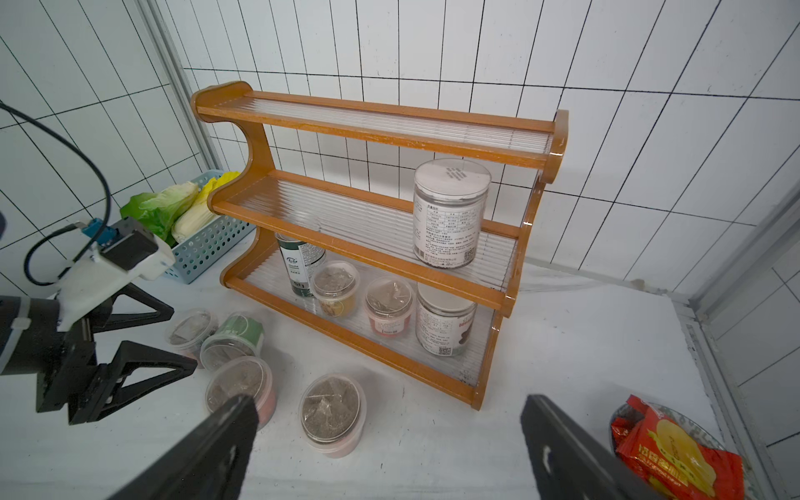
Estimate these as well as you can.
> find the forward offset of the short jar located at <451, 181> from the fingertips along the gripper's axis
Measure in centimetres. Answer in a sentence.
In the gripper's forward direction, the gap from the tips to the short jar located at <451, 181> measures 23.9 centimetres.
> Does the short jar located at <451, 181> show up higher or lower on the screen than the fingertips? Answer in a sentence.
In the photo, the short jar located at <451, 181> appears higher than the fingertips.
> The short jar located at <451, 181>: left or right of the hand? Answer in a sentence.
The lateral correction needed for the short jar located at <451, 181> is to the right.
